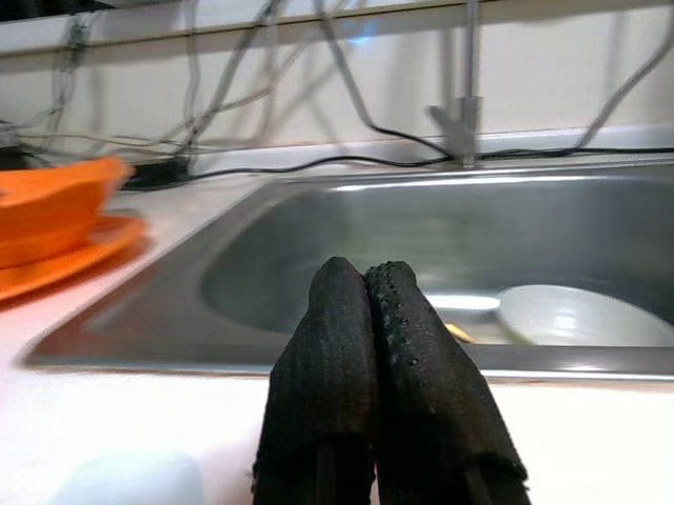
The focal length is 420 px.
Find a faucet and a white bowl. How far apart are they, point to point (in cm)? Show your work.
Faucet: at (459, 132), depth: about 50.9 cm
White bowl: at (543, 315), depth: about 47.8 cm
Difference across the image: about 23.3 cm
Depth difference = 50.9 - 47.8 = 3.1 cm
Total distance = sqrt(difference across the image^2 + depth difference^2) = sqrt(23.3^2 + 3.1^2) = 23.5 cm
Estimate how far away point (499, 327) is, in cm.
45.0
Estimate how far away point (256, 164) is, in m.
0.65
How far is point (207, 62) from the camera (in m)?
0.60
